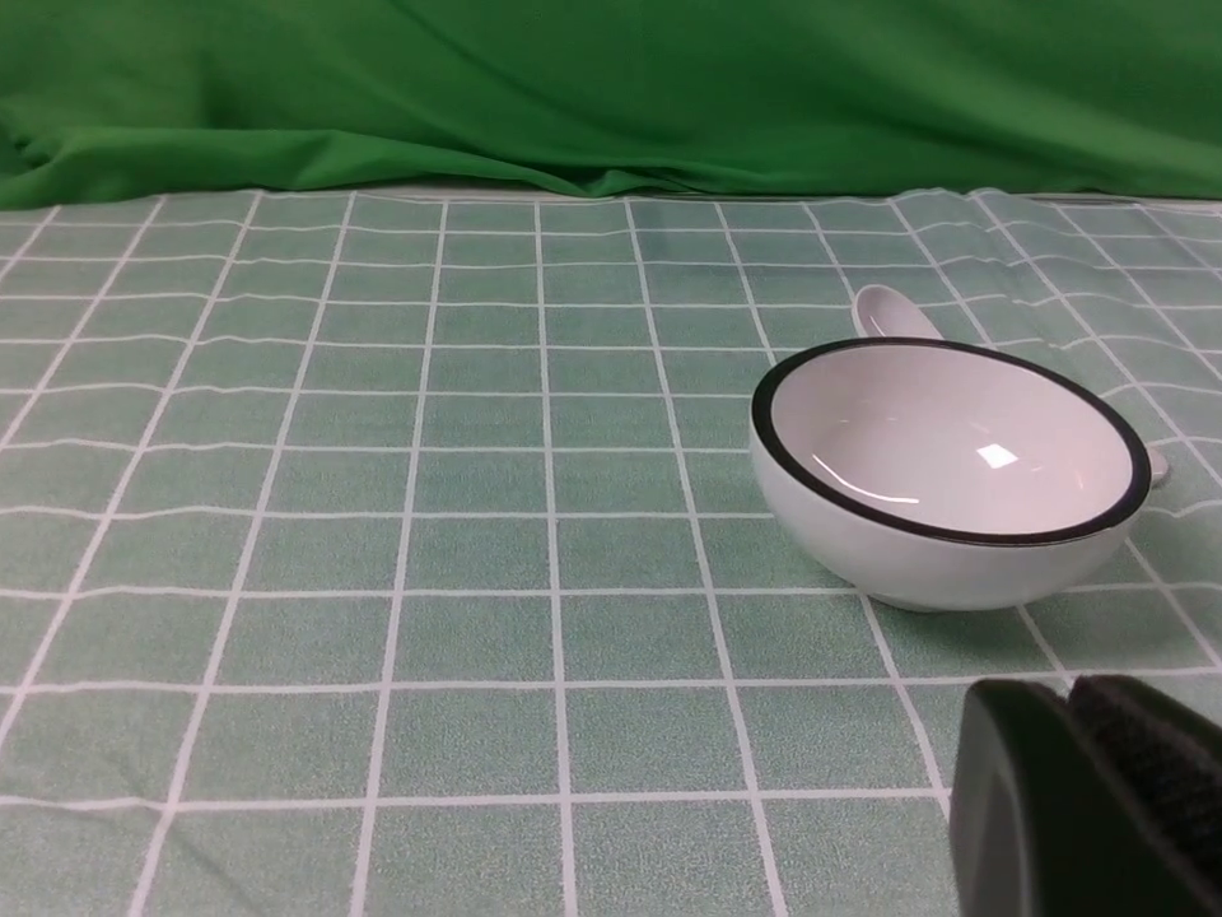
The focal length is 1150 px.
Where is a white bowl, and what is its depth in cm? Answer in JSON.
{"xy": [956, 473], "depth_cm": 36.5}
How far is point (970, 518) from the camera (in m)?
0.348
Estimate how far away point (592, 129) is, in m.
0.614
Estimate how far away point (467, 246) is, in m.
0.558
